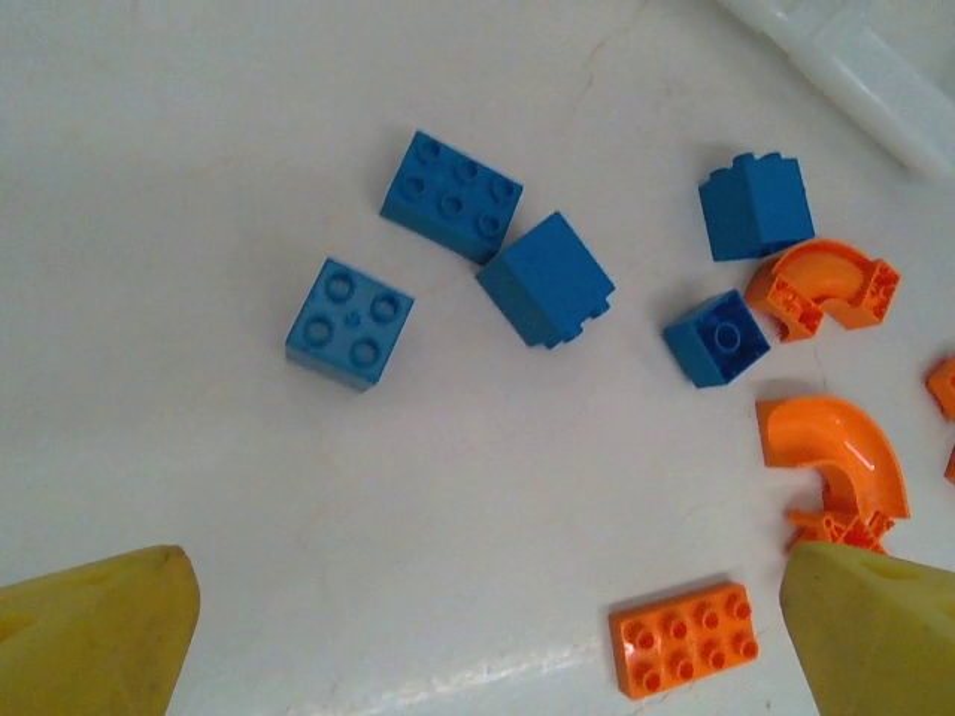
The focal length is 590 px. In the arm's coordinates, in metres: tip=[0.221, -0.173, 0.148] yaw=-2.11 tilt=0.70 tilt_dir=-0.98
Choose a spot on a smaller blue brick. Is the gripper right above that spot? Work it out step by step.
Smaller blue brick: pixel (445, 197)
Going straight down, the gripper lands at: (366, 511)
Offset right in the image ≈ 0.023 m
Offset up in the image ≈ 0.115 m
Image right, in the arm's axes = (cos(yaw), sin(yaw)) = (cos(-2.11), sin(-2.11)) = (-0.513, -0.858)
Image up, in the arm's axes = (-sin(yaw), cos(yaw)) = (0.858, -0.513)
Move = offset right * image right + offset up * image up = 0.023 * (-0.513, -0.858) + 0.115 * (0.858, -0.513) = (0.087, -0.079) m
Target = tip + move = (0.221, -0.173) + (0.087, -0.079) = (0.308, -0.252) m
Distance to move = sqrt(0.087^2 + (-0.079)^2) = 0.118 m
Lined up (within 0.02 m)? 0.118 >= 0.02, so no
